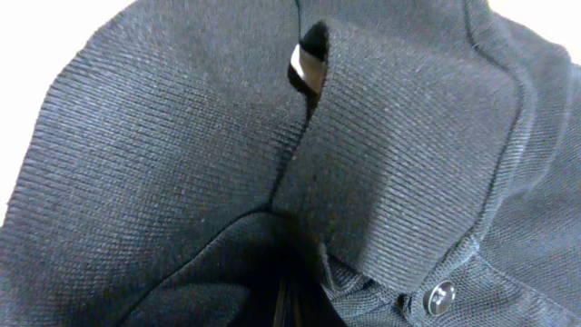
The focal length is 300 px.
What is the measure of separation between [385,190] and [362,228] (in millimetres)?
11

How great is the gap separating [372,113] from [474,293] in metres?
0.077

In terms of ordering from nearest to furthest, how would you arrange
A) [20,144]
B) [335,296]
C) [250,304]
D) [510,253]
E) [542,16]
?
[250,304], [335,296], [510,253], [20,144], [542,16]

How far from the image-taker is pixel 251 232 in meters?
0.083

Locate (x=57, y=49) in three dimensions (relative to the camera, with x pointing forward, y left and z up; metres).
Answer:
(0.143, 0.115, 0.056)

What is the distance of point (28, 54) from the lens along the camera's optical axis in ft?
0.452

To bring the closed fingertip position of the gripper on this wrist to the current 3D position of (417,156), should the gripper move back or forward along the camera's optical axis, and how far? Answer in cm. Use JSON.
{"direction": "back", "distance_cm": 2.2}

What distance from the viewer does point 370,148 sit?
7.3cm

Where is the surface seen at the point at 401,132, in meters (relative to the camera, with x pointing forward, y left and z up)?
(0.073, -0.027, 0.008)

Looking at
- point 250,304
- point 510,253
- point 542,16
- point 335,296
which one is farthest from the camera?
point 542,16

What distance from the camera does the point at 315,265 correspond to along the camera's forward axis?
8.0cm

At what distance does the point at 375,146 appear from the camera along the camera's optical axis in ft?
0.238

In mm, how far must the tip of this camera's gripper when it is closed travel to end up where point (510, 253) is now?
80

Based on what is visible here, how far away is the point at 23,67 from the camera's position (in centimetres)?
13.7

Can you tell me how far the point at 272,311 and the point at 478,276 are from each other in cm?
7.9

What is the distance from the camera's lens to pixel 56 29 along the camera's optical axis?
0.469 ft

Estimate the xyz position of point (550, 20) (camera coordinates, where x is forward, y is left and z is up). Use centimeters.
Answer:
(25.2, -22.4, 12.4)

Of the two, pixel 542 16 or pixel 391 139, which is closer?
pixel 391 139

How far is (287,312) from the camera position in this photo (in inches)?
2.54

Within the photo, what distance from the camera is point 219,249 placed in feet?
0.268

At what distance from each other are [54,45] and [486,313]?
0.218m

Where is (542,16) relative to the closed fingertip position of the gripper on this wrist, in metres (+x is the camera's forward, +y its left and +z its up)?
(0.157, -0.219, 0.161)

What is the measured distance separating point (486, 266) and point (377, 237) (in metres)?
0.055

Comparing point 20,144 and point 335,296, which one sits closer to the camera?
point 335,296

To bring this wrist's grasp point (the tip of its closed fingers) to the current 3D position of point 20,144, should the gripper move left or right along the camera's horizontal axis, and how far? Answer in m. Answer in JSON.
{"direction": "left", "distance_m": 0.124}

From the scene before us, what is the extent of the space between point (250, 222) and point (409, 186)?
4.3cm

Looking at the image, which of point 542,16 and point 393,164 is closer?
point 393,164
